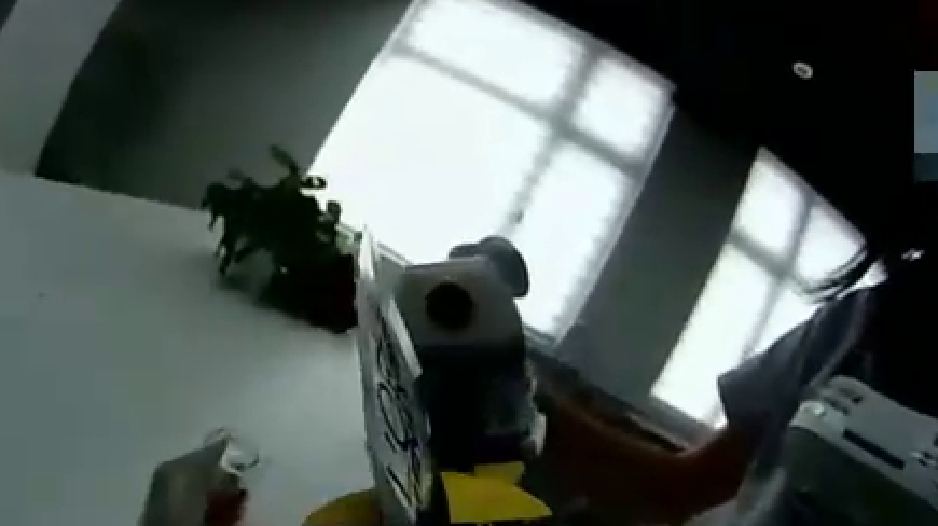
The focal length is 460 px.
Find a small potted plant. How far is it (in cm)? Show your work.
Pixel: (279, 220)
Opposite edges: (217, 264), (340, 230)
Apparent span = √((340 - 217)² + (264 - 230)²) = 128 px
Real span ≈ 32.3 cm
Depth = focal length · real span / apparent span = 460 · 32.3 / 128 = 116.1 cm
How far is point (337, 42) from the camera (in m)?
2.579
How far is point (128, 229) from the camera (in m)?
0.984
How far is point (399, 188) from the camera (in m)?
2.578
